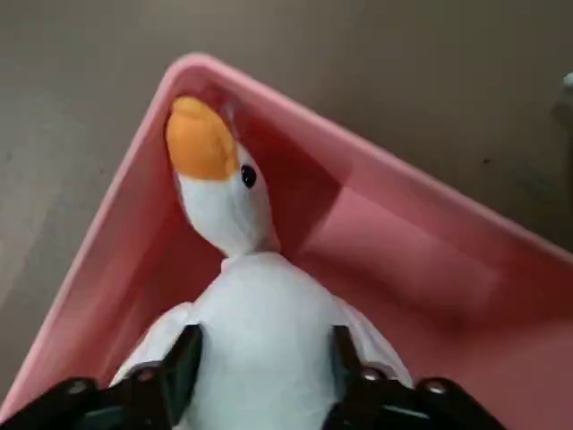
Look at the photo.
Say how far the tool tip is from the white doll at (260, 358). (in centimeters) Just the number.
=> 2.5
